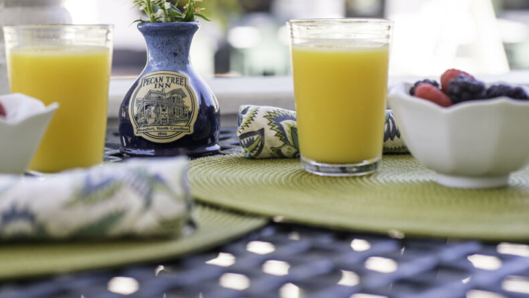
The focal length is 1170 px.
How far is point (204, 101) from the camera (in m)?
0.99
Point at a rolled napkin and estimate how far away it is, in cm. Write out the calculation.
Position in the image: (284, 133)
Edge pixels: (236, 130), (403, 140)
Size in pixels = √((403 − 236)² + (140 − 130)²) = 167 px
Physical size ≈ 13.7 cm
Distance = focal length × physical size ÷ size in pixels = 1170 × 13.7 ÷ 167 = 96.0 cm
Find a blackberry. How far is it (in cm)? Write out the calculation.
Position in the image: (505, 92)
Edge pixels: (487, 90), (526, 94)
Size in pixels = √((526 − 487)² + (94 − 90)²) = 39 px
Physical size ≈ 2.8 cm
Distance = focal length × physical size ÷ size in pixels = 1170 × 2.8 ÷ 39 = 84.0 cm
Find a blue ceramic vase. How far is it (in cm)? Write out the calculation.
Position in the image: (168, 99)
Edge pixels: (168, 23), (168, 155)
Size in pixels = 155 − 23 = 132 px
Physical size ≈ 11.1 cm
Distance = focal length × physical size ÷ size in pixels = 1170 × 11.1 ÷ 132 = 98.4 cm
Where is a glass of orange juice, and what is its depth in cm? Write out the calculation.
Position in the image: (340, 93)
Edge pixels: (340, 18), (341, 175)
Size in pixels = √((341 − 340)² + (175 − 18)²) = 157 px
Physical size ≈ 12.0 cm
Distance = focal length × physical size ÷ size in pixels = 1170 × 12.0 ÷ 157 = 89.4 cm
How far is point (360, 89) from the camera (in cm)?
89.4
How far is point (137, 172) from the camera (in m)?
0.70
